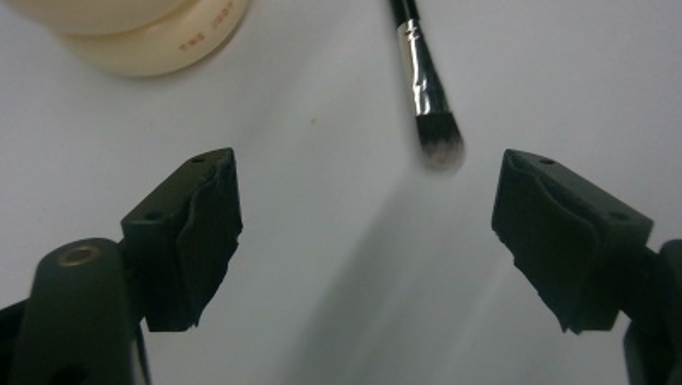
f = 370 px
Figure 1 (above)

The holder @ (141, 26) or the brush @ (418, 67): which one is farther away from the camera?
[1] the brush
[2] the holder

1

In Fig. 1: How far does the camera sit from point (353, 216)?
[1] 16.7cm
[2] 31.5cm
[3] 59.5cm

1

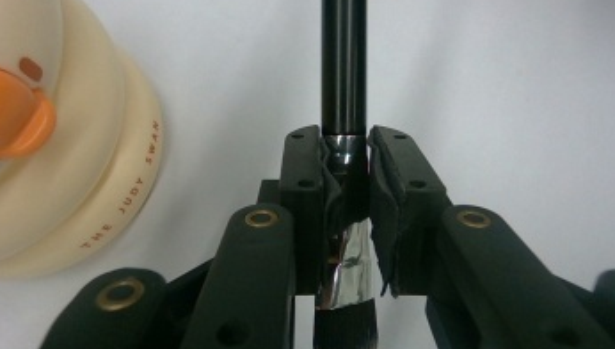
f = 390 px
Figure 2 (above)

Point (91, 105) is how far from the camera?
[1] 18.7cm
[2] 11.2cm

2

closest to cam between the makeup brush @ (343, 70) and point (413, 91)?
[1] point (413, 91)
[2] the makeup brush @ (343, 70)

2

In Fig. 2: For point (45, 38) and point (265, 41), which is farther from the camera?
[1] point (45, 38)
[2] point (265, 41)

2

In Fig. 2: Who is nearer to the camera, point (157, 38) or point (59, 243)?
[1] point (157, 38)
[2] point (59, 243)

2

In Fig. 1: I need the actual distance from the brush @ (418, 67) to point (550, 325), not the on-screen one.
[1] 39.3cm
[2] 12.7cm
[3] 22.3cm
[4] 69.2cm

2

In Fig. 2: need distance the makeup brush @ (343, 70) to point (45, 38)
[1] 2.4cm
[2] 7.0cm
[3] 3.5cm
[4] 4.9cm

2

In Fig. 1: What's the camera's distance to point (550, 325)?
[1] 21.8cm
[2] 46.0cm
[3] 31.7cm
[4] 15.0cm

4

